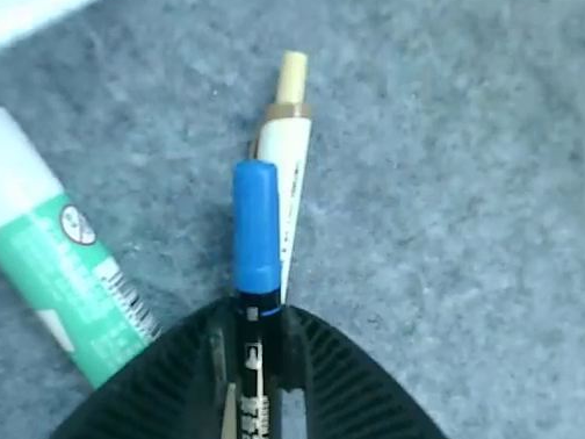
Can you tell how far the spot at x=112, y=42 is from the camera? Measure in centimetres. Approximately 11.6 centimetres.
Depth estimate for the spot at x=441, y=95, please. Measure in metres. Looks like 0.122 metres.
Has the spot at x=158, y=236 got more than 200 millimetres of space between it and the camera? No
